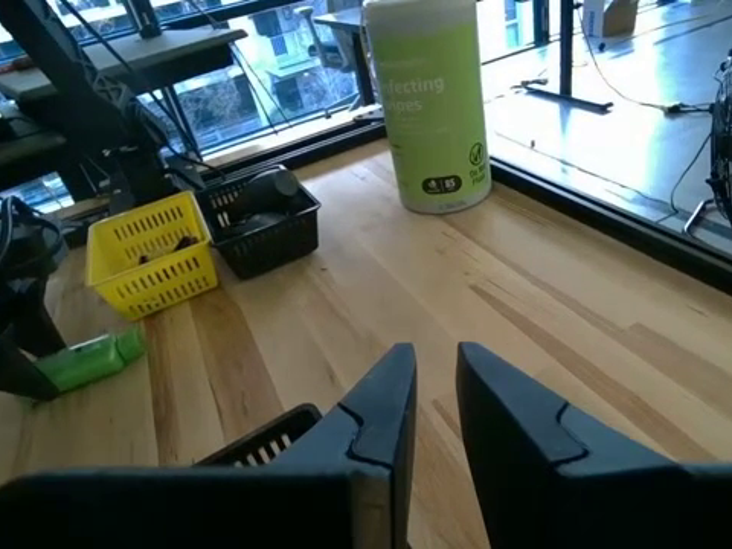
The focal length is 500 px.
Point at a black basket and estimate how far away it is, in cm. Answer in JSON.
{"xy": [258, 250], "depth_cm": 48.3}
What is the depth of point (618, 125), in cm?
273.9
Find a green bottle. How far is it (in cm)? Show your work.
Location: (96, 359)
Edges: (86, 342), (99, 378)
Size in the image = √((99 − 86)² + (378 − 342)²) = 38 px
Actual size ≈ 3.2 cm
Distance = focal length × actual size ÷ size in the image = 500 × 3.2 ÷ 38 = 42.1 cm
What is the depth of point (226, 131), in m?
3.374
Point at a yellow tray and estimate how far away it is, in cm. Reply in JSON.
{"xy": [139, 287], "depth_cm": 45.2}
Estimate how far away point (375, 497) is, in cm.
4.5
